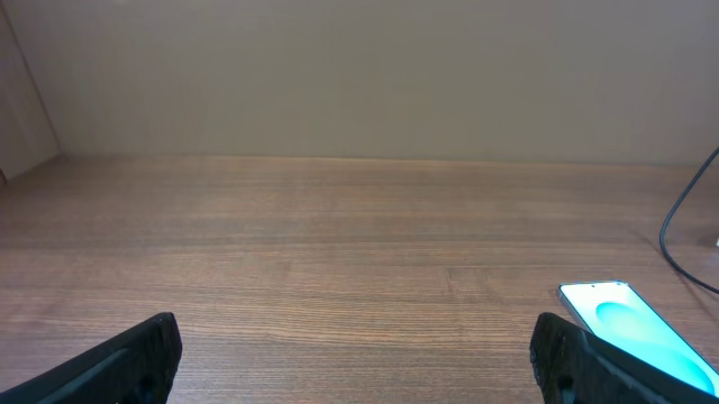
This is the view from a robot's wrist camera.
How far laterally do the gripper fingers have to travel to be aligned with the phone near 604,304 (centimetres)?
22 to the right
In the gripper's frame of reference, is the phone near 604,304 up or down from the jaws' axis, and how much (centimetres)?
16 down
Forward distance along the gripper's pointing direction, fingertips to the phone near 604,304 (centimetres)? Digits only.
18
